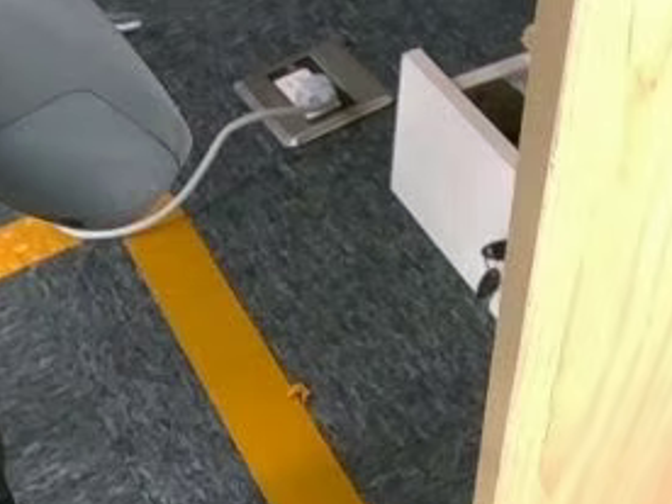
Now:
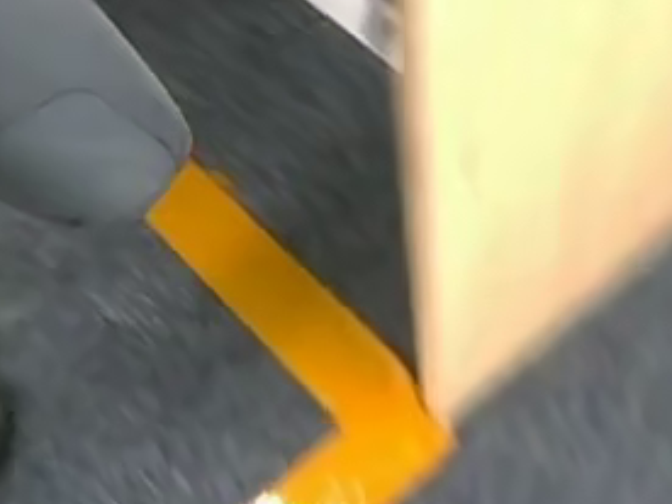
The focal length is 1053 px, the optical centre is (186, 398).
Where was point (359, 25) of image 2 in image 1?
[474, 280]
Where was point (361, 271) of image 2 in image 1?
out of view
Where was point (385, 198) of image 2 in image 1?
[458, 448]
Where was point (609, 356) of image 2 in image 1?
out of view
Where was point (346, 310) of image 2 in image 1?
out of view
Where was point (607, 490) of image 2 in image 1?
out of view
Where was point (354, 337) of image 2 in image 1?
out of view
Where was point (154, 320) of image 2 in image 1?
out of view
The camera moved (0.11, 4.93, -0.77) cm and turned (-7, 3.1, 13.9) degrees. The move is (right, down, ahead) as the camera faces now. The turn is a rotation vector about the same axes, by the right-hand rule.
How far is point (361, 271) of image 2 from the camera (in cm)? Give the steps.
Same point in image 1: out of view, so can't triangulate
Estimated depth ≈ 77.8 cm
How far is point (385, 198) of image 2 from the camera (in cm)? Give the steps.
Same point in image 1: (458, 448)
Lens distortion: small
With the camera's turn undone = (458, 448) rotated by (7, -3.1, -13.9) degrees = (388, 261)
Disparity in y = 261 − 198 = 63 px
Pixels from centre = 261 − 398 = -137 px
Depth = (focal length × move down − pixels from centre × move ahead) / disparity = (1053 × 4.93 − (-137) × (-0.77)) / 63 = (5191.29 − 105.49) / 63 = 5085.8 / 63 = 80.7 cm
